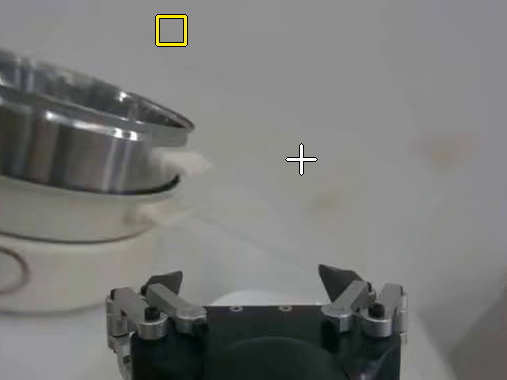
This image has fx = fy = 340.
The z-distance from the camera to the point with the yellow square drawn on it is 0.710m.
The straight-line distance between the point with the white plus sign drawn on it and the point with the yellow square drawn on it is 0.383m.
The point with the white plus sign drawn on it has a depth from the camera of 0.710m.
